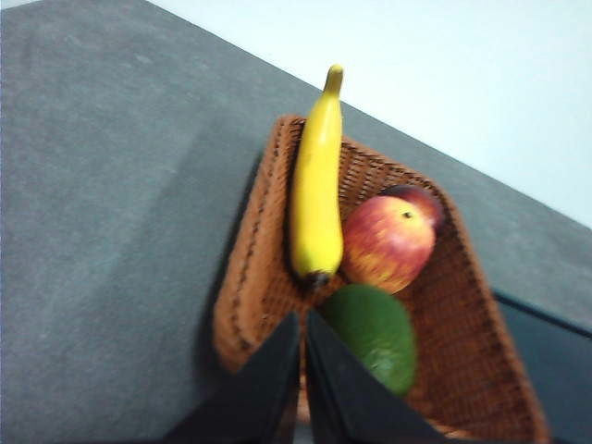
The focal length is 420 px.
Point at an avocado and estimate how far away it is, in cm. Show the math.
Pixel: (377, 335)
Edge pixels: (342, 288), (415, 373)
Apparent size = sqrt((415 - 342)^2 + (373 - 288)^2) = 112 px
Real size: about 6.3 cm
Depth = focal length * real size / apparent size = 420 * 6.3 / 112 = 23.6 cm
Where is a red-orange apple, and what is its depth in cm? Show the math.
Pixel: (388, 242)
Edge pixels: (343, 229), (428, 255)
Apparent size = sqrt((428 - 343)^2 + (255 - 229)^2) = 89 px
Real size: about 6.5 cm
Depth = focal length * real size / apparent size = 420 * 6.5 / 89 = 30.7 cm
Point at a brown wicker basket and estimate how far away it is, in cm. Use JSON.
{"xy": [248, 277], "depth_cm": 21.2}
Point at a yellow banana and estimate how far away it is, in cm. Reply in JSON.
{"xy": [316, 199], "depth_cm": 32.1}
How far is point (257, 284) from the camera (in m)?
0.248
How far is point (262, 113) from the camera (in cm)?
53.1
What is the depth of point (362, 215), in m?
0.318
